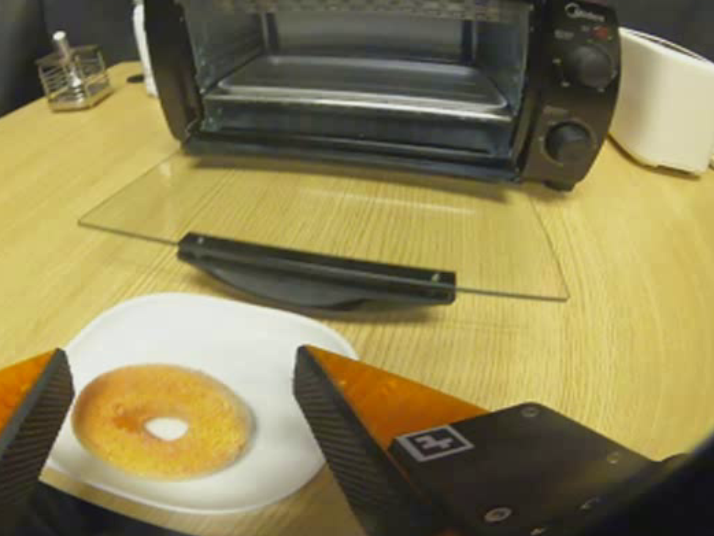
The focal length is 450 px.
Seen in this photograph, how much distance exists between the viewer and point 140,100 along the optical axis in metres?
0.58

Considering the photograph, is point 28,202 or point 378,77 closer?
point 28,202

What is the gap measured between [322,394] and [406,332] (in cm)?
12.8

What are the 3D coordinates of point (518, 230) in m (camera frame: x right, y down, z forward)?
(0.126, -0.026, 0.328)

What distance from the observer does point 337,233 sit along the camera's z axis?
31.9 cm

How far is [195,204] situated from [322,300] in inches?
6.66

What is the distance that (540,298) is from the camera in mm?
275

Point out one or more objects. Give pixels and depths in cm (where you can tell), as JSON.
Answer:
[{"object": "white appliance", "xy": [669, 100]}, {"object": "white plate", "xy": [224, 337]}, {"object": "golden ring-shaped doughnut", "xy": [163, 420]}, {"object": "black toaster oven", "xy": [388, 77], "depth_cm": 41.6}, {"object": "small wire holder", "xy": [74, 76]}, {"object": "black handle", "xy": [317, 269], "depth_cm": 23.0}]

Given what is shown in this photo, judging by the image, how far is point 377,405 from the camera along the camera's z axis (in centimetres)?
11.6

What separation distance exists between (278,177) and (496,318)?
0.23 m

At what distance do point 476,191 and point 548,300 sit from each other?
0.14 m

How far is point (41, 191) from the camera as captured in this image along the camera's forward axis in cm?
35.9

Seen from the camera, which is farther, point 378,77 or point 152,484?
point 378,77

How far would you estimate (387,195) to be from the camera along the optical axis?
0.36 m

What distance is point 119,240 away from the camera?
0.30 meters

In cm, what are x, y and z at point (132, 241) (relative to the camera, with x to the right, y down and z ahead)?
(-16.6, -2.0, 30.3)

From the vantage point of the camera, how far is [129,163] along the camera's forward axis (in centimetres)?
41.1

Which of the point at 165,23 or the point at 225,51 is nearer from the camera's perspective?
the point at 165,23
